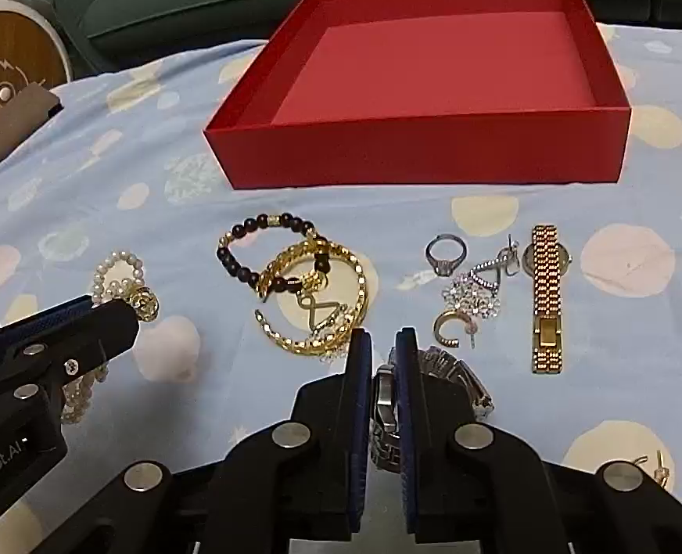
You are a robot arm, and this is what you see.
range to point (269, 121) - 13.5 inches.
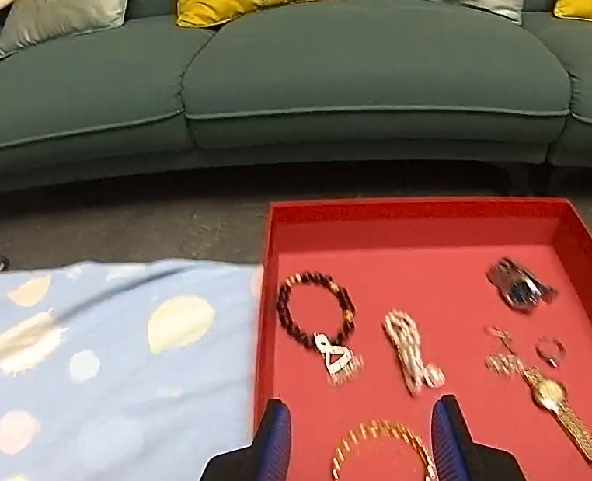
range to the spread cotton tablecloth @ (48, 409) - 11.5 inches.
